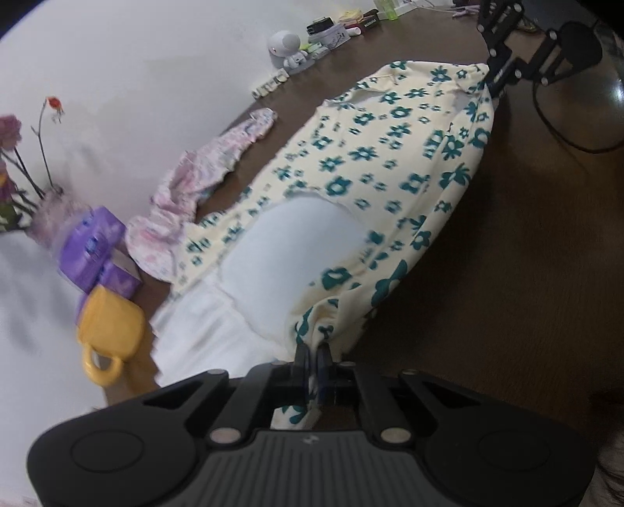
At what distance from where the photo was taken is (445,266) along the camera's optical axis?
203mm

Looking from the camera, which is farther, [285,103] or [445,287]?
[285,103]

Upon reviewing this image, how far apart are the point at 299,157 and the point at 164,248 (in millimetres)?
238

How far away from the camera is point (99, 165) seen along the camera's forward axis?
48.4cm

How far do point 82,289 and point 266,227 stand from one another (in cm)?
32.4

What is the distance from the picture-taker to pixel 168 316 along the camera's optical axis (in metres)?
0.322

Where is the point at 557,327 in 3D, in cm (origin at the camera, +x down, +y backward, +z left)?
(3.0, -13.9, -16.3)

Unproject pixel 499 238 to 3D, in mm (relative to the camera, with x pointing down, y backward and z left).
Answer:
(-34, -190, -145)

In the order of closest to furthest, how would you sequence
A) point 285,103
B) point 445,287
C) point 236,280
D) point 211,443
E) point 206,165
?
point 211,443 < point 445,287 < point 236,280 < point 206,165 < point 285,103

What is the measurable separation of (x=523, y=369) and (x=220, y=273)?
1.023ft

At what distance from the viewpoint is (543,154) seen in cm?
19.5

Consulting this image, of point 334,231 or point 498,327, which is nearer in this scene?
point 498,327

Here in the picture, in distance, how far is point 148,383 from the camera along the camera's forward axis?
0.313 metres

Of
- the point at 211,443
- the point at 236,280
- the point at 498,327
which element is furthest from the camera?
the point at 236,280

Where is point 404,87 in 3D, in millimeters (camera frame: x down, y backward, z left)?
(-285, -341, -135)

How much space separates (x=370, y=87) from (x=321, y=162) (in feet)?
0.546

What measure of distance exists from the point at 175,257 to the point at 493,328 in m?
0.394

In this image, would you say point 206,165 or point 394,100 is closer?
point 394,100

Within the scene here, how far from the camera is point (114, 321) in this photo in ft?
1.096

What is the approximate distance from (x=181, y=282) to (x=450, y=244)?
305mm

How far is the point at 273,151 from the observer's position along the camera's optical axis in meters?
0.426

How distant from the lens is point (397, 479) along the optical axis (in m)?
0.043

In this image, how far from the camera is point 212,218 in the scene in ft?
1.188
